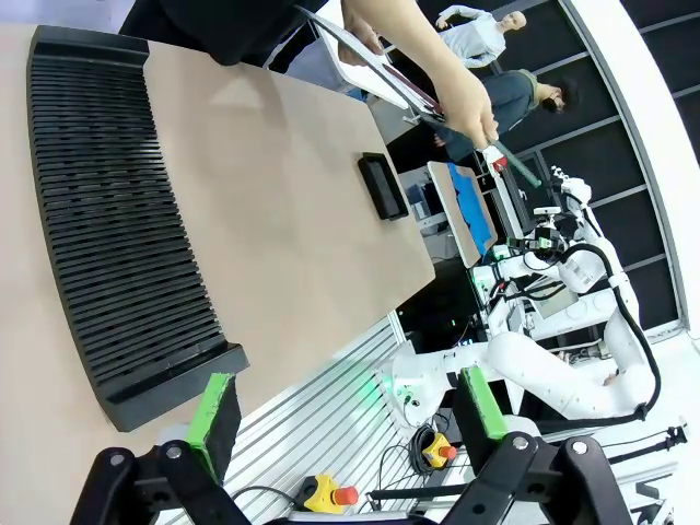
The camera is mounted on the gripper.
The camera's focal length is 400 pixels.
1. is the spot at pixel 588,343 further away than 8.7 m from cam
No
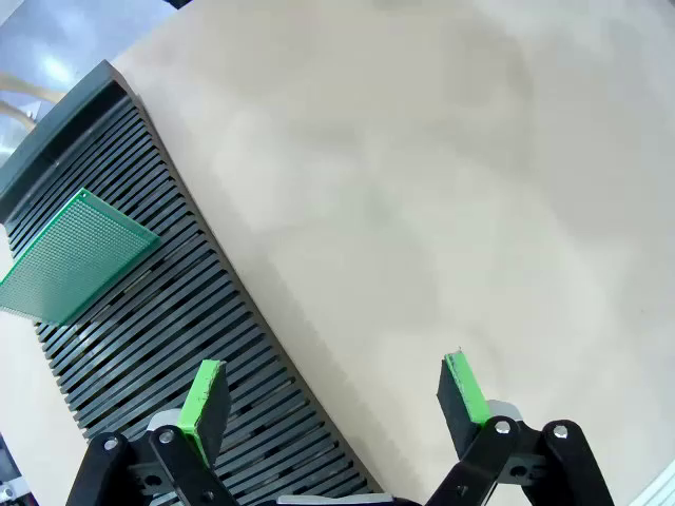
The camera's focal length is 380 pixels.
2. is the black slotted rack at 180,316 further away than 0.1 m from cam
Yes
